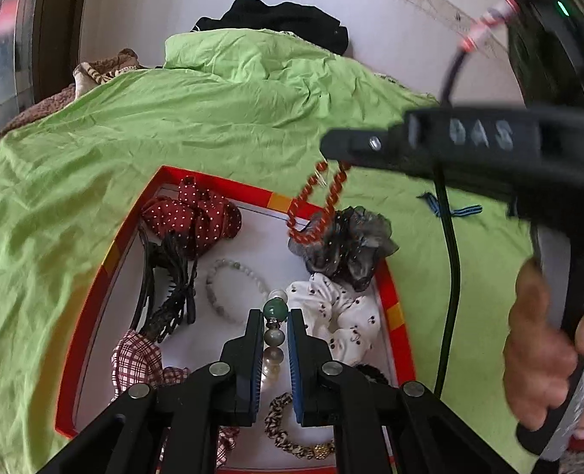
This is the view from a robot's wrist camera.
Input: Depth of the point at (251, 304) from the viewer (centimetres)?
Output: Looks like 21.0 cm.
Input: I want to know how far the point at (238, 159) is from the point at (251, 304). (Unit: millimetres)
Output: It's about 220 mm.
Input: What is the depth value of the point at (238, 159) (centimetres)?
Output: 35.1 cm.
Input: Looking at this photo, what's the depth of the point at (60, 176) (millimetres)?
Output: Around 202 mm.
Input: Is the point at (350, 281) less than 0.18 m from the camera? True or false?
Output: False
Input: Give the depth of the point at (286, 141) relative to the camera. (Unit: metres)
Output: Approximately 0.450 m.
